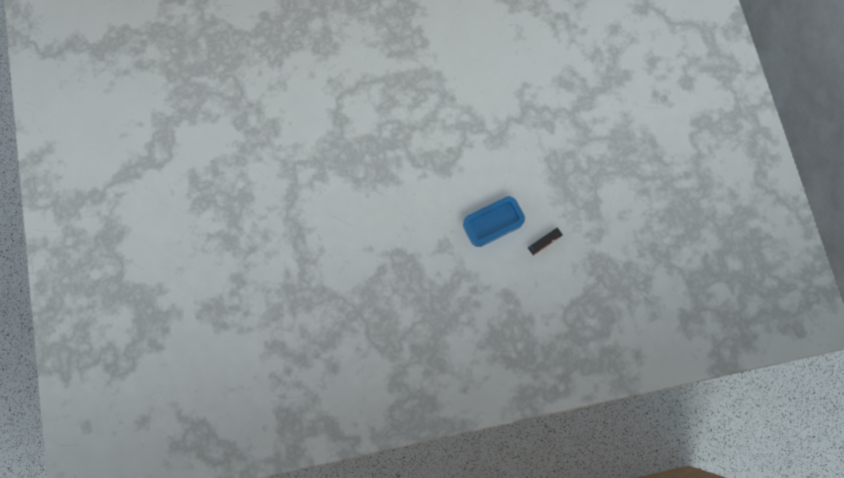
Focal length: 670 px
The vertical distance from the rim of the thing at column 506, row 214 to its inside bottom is 0.3 inches.
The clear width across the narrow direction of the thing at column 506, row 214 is 1.3 inches.
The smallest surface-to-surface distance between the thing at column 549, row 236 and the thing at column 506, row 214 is 1.2 inches.
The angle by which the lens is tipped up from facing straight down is 12 degrees.
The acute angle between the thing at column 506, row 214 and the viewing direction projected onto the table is 64 degrees.
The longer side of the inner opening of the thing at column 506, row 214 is 2.8 inches.
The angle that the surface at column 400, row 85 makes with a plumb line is 90 degrees.
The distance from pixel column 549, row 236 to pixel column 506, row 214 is 2.8 inches.
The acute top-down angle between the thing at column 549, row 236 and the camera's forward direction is 56 degrees.
